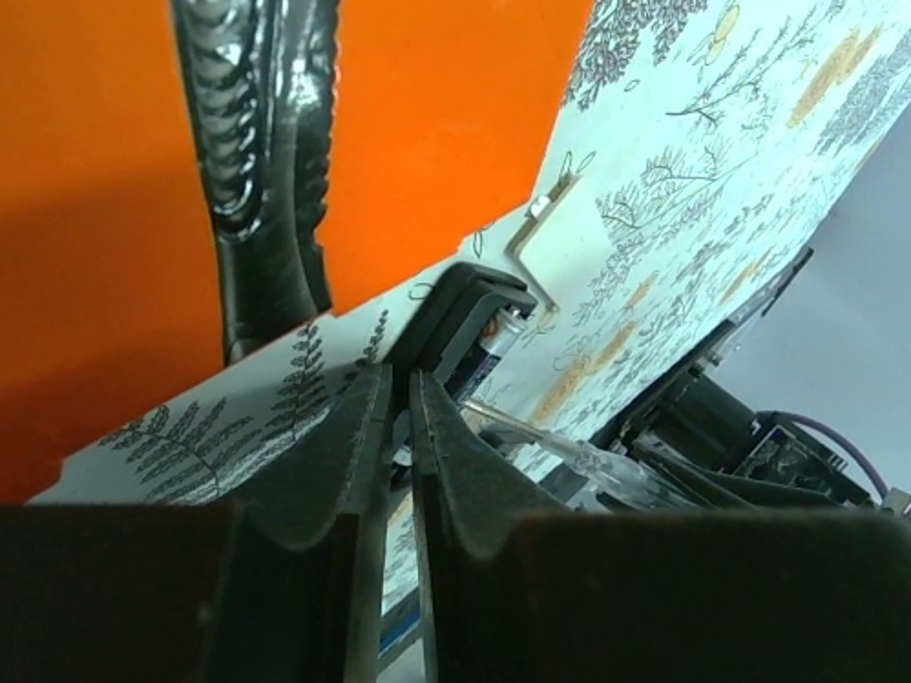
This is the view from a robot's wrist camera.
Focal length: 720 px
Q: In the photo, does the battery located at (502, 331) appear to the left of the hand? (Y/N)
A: N
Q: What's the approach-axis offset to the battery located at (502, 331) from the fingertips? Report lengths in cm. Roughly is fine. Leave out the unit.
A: 1
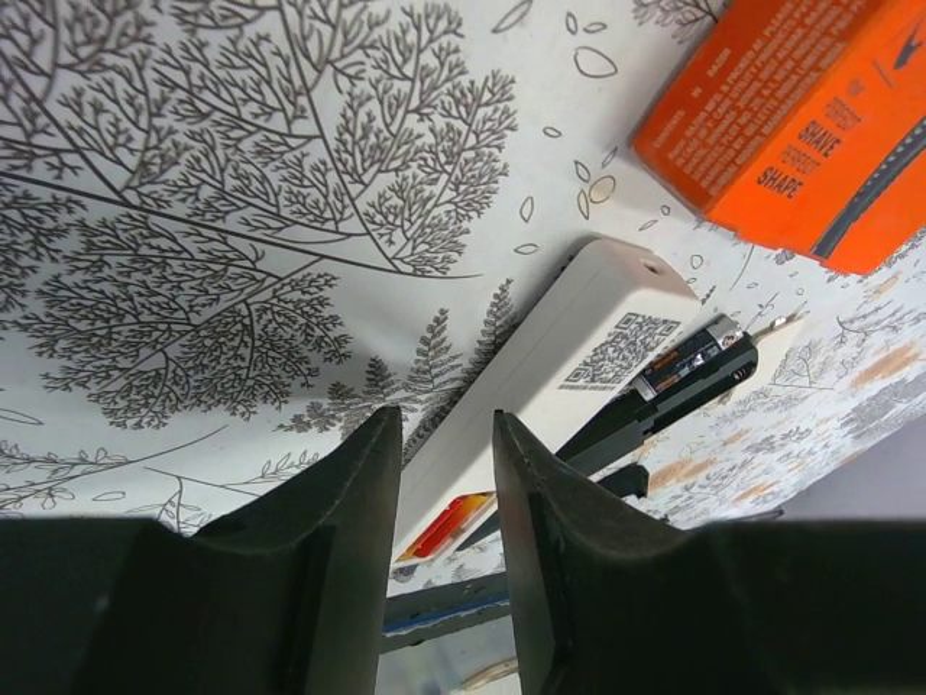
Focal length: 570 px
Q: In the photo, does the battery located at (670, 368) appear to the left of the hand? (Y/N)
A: N
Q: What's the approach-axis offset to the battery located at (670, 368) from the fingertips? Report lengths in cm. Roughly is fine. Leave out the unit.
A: 5
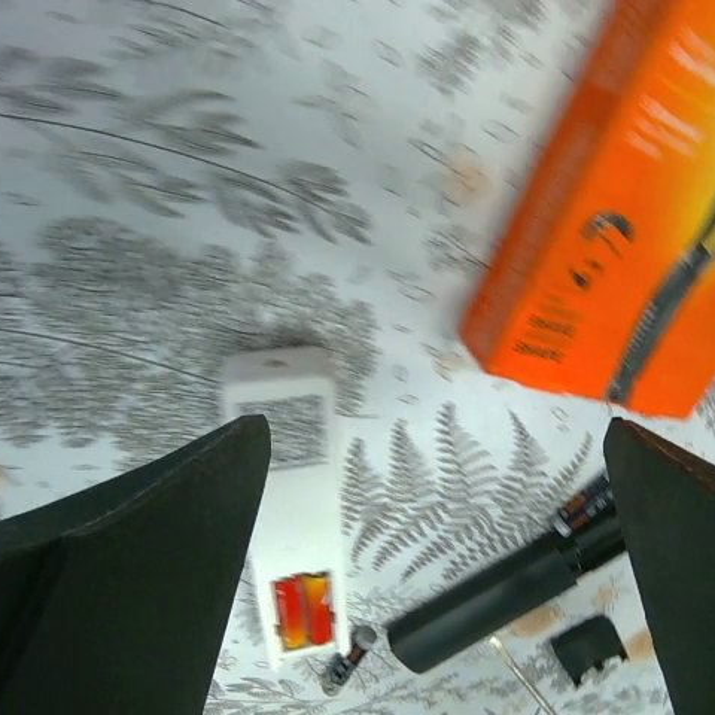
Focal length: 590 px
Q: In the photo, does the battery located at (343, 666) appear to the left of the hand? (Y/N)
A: Y
